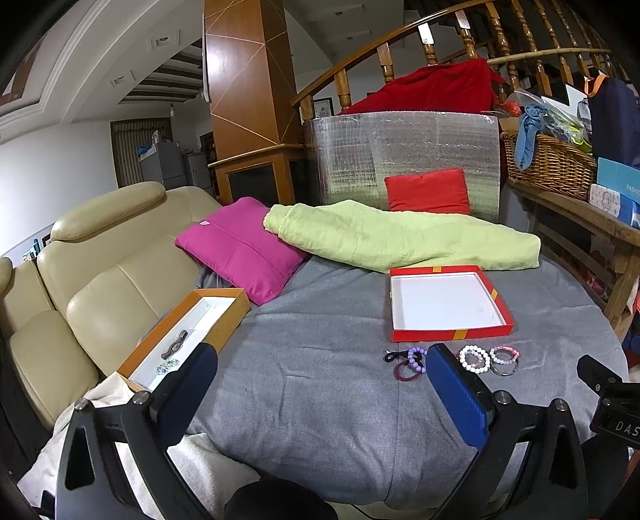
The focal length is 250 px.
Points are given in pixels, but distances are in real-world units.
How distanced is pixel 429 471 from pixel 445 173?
3.925 ft

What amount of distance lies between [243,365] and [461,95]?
4.669ft

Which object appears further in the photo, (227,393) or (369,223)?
(369,223)

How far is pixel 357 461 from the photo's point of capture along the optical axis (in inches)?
11.03

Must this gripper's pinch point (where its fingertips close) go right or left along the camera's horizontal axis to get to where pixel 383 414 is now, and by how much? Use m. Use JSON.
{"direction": "right", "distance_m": 0.099}

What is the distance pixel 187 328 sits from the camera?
0.588 m

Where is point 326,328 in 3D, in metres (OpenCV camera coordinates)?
(0.015, 0.117, 0.530)

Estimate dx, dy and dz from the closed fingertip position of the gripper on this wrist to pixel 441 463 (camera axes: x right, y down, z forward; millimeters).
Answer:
(174, 234, 109)

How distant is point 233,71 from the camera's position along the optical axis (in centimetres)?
87.3

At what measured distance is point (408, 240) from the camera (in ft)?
2.298

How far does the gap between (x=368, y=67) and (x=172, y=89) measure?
364.6cm

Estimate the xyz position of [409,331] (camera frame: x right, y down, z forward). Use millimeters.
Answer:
(170, 108, 438)

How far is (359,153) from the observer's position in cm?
113.7

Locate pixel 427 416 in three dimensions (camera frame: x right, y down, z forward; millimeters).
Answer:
(165, 217, 305)

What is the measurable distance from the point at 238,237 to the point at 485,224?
2.690 ft

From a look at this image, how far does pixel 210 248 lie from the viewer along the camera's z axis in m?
0.696

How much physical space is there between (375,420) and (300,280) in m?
0.483

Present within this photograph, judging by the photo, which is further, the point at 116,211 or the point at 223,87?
the point at 223,87

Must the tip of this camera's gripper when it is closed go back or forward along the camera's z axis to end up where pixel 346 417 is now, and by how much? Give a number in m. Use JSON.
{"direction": "forward", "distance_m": 0.207}

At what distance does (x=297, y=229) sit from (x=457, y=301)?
1.596 ft

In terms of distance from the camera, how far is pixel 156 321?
569 mm

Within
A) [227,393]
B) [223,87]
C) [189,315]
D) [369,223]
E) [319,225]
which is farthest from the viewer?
[223,87]

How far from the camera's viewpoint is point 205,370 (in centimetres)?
9.7

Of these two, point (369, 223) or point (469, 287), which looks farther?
point (369, 223)

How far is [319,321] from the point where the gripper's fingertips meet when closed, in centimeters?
43.0

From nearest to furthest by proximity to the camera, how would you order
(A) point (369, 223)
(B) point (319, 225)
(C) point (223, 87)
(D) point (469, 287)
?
(D) point (469, 287) → (B) point (319, 225) → (A) point (369, 223) → (C) point (223, 87)

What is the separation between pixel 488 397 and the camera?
0.209ft
